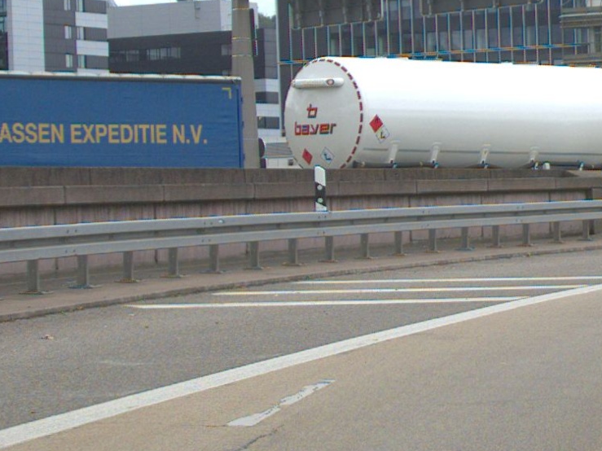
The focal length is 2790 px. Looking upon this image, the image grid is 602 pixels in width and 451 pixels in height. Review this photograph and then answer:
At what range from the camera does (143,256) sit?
32051 mm

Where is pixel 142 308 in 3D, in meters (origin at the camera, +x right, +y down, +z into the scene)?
(-1.45, 0.76, 25.92)

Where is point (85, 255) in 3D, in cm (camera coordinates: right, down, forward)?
(-204, 28, 2667)

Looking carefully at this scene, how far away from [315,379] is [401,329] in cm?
543

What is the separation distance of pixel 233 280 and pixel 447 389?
40.0 ft

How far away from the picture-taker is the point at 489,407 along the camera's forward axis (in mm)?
16649

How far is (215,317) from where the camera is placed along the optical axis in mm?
24870

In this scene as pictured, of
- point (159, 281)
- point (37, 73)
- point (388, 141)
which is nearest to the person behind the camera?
point (159, 281)

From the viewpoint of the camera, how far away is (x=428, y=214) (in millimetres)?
37354

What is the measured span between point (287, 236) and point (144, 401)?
1584cm

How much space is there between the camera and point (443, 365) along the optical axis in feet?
65.2

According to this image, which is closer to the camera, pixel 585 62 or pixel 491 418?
pixel 491 418

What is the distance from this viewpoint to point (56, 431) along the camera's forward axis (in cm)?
1506

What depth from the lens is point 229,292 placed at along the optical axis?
29.0m

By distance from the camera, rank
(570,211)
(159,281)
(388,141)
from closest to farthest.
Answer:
(159,281) → (570,211) → (388,141)

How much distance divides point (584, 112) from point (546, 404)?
127ft

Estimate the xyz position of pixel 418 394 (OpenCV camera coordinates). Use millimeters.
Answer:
(740, 1055, 17582)

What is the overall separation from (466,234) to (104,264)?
1495 cm

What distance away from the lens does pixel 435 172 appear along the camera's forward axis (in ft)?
152

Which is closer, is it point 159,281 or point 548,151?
point 159,281

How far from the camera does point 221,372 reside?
19.0m

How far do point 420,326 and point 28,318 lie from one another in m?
3.39

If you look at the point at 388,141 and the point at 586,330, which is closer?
the point at 586,330
